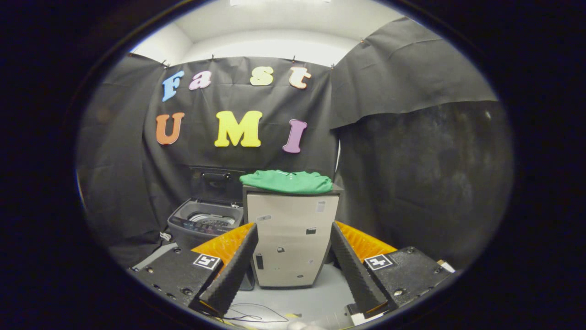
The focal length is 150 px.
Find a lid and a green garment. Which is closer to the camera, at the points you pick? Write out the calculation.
Lid: at (226, 189), depth ≈ 89.4 cm
Green garment: at (300, 182), depth ≈ 55.7 cm
Comparison: 55.7 < 89.4
Closer: green garment
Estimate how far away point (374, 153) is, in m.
0.739
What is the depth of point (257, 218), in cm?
50.8
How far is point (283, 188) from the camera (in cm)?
50.7
